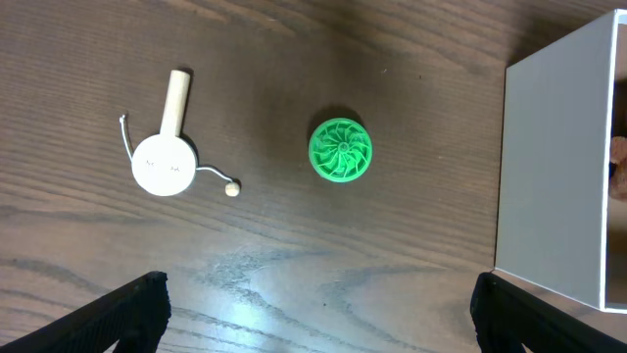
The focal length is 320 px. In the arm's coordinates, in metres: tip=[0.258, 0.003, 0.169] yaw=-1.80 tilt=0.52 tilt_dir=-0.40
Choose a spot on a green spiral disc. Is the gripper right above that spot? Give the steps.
Green spiral disc: pixel (340, 145)
Spot straight below the gripper: (294, 228)
Error right in the image ≈ 0.035 m
Error up in the image ≈ 0.068 m
Image right, in the arm's axes = (cos(yaw), sin(yaw)) = (cos(-1.80), sin(-1.80)) = (-0.227, -0.974)
Image up, in the arm's axes = (-sin(yaw), cos(yaw)) = (0.974, -0.227)
Move = error right × image right + error up × image up = 0.035 × (-0.227, -0.974) + 0.068 × (0.974, -0.227) = (0.058, -0.050) m
Target = tip + move = (0.258, 0.003) + (0.058, -0.050) = (0.316, -0.047) m
Length of the move = √(0.058² + (-0.050)²) = 0.077 m
Lined up (within 0.02 m)? 0.077 ≥ 0.02, so no
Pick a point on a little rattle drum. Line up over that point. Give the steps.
Little rattle drum: pixel (164, 160)
Spot straight below the gripper: (294, 228)
Error right in the image ≈ -0.108 m
Error up in the image ≈ 0.056 m
Image right, in the arm's axes = (cos(yaw), sin(yaw)) = (cos(-1.80), sin(-1.80)) = (-0.227, -0.974)
Image up, in the arm's axes = (-sin(yaw), cos(yaw)) = (0.974, -0.227)
Move = error right × image right + error up × image up = -0.108 × (-0.227, -0.974) + 0.056 × (0.974, -0.227) = (0.079, 0.092) m
Target = tip + move = (0.258, 0.003) + (0.079, 0.092) = (0.337, 0.095) m
Length of the move = √(0.079² + 0.092²) = 0.121 m
Lined up before moving (within 0.02 m)? 0.121 ≥ 0.02, so no
